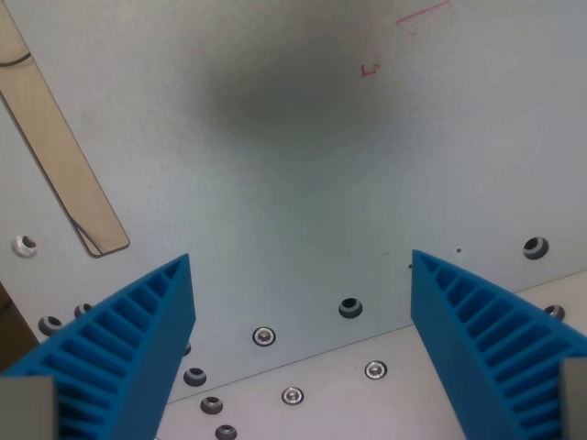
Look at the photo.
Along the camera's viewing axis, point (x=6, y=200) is 300mm out.
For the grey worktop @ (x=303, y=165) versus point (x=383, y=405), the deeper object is point (x=383, y=405).
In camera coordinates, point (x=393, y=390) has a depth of 358mm.
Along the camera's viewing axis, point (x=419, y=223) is 316mm out.
